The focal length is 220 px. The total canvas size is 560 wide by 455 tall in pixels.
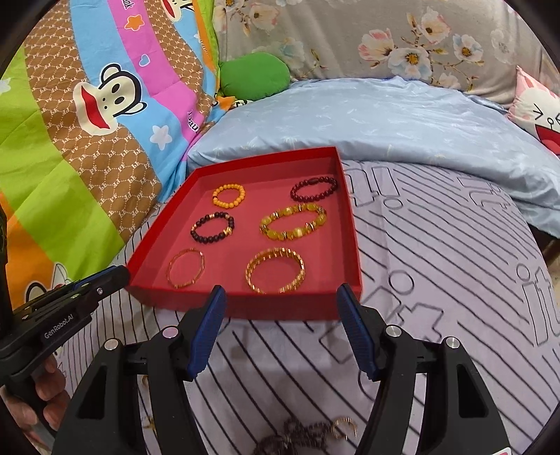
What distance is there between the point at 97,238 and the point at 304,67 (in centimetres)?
110.9

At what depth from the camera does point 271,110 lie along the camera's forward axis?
598 millimetres

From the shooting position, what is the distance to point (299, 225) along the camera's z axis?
260 millimetres

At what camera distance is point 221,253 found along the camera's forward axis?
9.96 inches

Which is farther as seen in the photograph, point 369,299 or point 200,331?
point 369,299

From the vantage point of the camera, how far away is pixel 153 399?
41mm

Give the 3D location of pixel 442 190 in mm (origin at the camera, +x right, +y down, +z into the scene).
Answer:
(238, -67, 249)

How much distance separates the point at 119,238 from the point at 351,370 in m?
0.408

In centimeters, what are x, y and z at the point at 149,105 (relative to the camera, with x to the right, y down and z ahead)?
(-31.4, -31.0, 37.9)

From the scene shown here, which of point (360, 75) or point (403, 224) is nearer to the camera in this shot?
point (403, 224)

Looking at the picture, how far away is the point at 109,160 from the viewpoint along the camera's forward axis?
305 millimetres

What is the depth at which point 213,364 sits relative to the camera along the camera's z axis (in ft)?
0.523

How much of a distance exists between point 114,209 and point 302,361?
384 millimetres

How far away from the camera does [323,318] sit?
0.539 feet

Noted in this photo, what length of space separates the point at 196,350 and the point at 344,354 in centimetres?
12.1

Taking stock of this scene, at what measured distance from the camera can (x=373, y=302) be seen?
17.1cm

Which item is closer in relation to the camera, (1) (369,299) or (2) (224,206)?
(1) (369,299)
